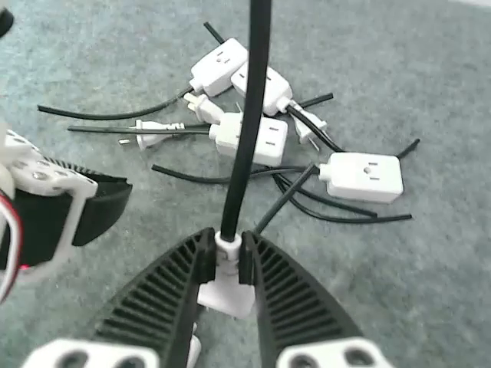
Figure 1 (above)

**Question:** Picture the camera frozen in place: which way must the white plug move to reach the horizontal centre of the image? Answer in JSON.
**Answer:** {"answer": "left"}

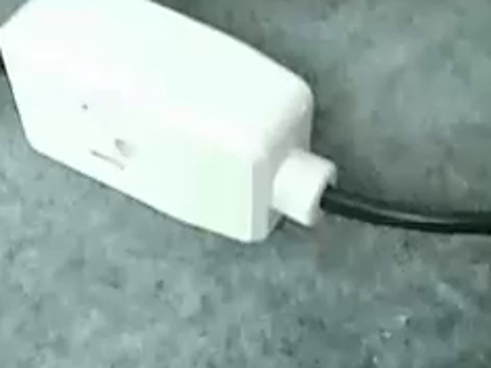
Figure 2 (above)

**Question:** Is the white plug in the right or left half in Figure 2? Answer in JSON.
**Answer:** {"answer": "left"}

